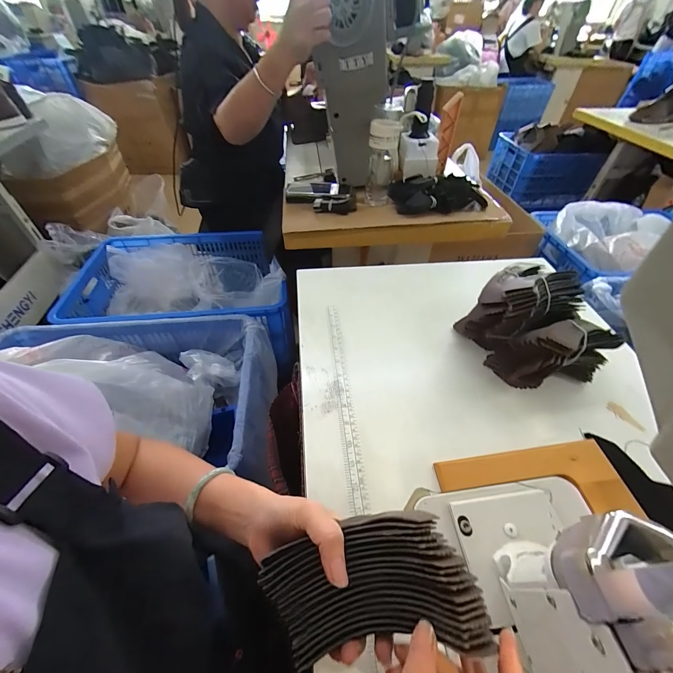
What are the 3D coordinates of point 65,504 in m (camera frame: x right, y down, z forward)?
(-0.168, 0.104, 0.191)

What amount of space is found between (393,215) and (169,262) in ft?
2.351

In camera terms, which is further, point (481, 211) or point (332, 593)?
point (481, 211)

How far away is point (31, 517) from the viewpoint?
17.6 cm

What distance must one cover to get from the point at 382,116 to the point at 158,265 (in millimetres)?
775

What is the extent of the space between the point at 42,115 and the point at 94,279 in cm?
105.8

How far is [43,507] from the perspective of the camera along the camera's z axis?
18.3cm

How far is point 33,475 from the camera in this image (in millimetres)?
188

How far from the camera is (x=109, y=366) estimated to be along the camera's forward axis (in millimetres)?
575

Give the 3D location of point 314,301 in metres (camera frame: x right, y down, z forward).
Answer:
(-0.041, -0.065, 0.572)

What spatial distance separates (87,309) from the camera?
880mm

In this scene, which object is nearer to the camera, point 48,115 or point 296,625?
point 296,625

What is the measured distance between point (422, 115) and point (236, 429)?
69.7 cm

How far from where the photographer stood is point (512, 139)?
5.234ft

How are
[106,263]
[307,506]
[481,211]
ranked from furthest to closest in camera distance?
[106,263]
[481,211]
[307,506]

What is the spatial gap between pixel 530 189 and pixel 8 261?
2436 millimetres

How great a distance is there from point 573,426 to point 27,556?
1.755ft

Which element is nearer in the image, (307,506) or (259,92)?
(307,506)

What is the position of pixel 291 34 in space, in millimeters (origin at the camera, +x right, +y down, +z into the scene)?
(-74, -491, 501)

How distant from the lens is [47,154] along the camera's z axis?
1368 mm

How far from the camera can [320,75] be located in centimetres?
62.6

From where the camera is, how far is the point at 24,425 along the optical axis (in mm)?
192

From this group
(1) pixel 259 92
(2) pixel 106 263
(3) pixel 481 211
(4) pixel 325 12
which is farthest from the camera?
(2) pixel 106 263
